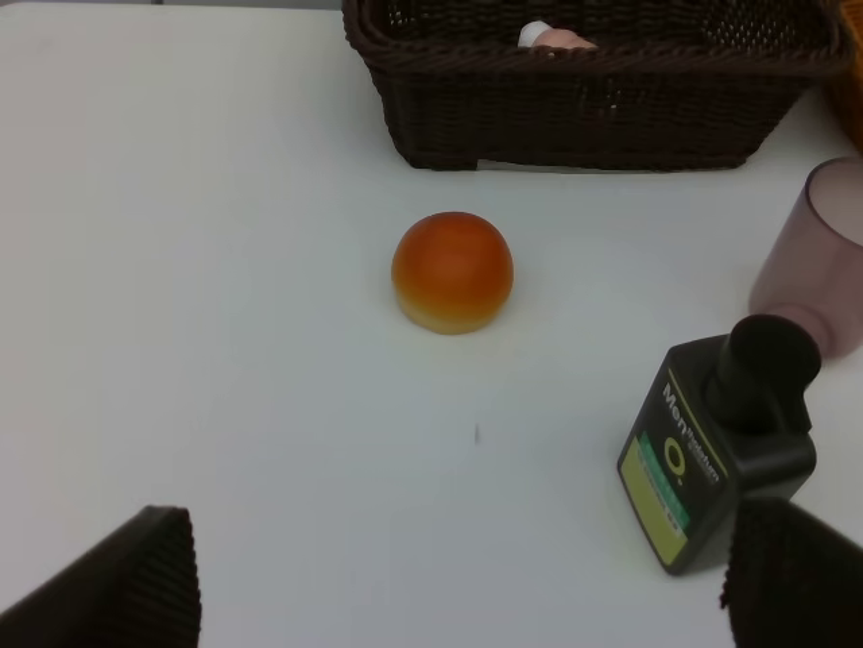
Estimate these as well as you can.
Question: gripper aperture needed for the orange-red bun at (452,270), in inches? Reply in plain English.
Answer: Measured across, the orange-red bun at (452,270) comes to 2.6 inches.

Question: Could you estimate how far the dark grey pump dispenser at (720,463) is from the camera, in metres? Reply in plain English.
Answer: The camera sees the dark grey pump dispenser at (720,463) at a depth of 0.308 metres.

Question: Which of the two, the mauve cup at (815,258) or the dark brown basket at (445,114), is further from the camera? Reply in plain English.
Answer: Looking at the mauve cup at (815,258) and the dark brown basket at (445,114), the one further back is the dark brown basket.

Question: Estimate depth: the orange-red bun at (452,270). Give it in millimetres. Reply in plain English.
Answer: From where the picture was taken, the orange-red bun at (452,270) is about 421 millimetres away.

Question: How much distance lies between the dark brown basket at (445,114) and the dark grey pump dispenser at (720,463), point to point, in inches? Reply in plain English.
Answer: The direct distance between the dark brown basket at (445,114) and the dark grey pump dispenser at (720,463) works out to 10.4 inches.

